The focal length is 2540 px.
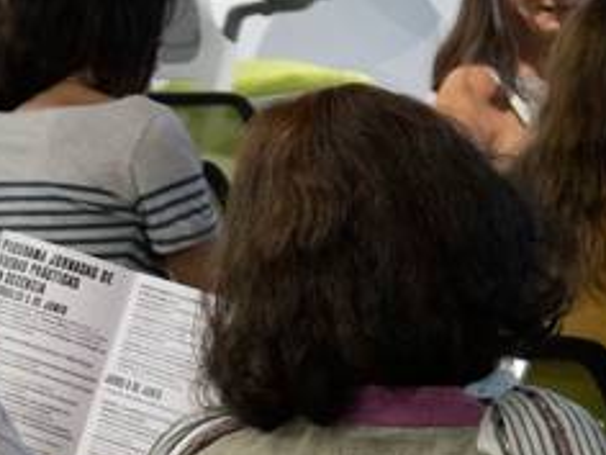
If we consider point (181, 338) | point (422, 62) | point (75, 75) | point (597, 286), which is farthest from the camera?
point (422, 62)

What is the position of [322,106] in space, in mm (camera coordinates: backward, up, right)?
(-2018, 95, 15)

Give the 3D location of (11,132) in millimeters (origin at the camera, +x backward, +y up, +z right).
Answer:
(-3801, 142, -436)

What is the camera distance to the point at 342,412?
1.93 m

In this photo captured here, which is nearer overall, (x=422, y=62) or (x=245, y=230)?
(x=245, y=230)

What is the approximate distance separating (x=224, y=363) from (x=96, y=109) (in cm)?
185

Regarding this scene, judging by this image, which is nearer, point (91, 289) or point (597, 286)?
point (91, 289)

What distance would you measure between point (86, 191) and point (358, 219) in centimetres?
183

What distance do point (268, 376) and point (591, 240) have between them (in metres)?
1.36

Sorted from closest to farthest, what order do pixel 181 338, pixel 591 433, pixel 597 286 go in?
pixel 591 433
pixel 181 338
pixel 597 286

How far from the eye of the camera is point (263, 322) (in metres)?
1.96

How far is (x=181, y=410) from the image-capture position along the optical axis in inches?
103

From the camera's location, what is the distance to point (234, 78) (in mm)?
7838

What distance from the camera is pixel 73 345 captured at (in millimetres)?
2636

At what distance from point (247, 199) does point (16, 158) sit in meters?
1.82

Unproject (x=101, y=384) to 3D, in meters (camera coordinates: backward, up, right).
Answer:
(-2.63, -0.16, -0.21)

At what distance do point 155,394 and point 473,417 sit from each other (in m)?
0.75

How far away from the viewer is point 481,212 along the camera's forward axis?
6.39 feet

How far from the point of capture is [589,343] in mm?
3031

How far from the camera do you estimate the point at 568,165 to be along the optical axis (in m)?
3.32

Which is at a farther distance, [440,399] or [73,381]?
[73,381]

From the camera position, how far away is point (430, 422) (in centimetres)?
191

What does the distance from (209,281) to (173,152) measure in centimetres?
167
